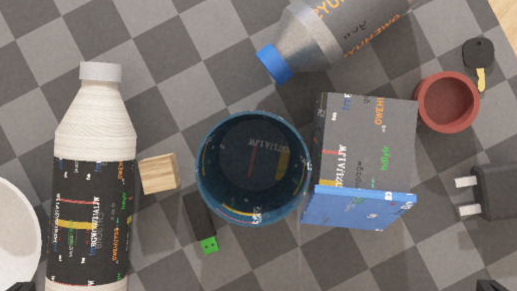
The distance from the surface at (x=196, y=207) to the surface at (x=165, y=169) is 4.2 cm.
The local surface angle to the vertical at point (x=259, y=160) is 90 degrees.
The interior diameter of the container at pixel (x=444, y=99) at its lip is 3.8 cm.
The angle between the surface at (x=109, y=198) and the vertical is 51 degrees.
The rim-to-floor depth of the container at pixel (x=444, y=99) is 1.9 cm.
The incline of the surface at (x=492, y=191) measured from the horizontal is 1 degree.
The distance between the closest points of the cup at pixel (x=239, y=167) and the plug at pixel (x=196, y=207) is 2.0 cm.
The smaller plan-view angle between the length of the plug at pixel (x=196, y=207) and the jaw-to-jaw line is 71 degrees.
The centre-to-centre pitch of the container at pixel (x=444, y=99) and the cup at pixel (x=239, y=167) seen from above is 15.2 cm.
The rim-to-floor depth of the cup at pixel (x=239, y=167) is 8.4 cm.
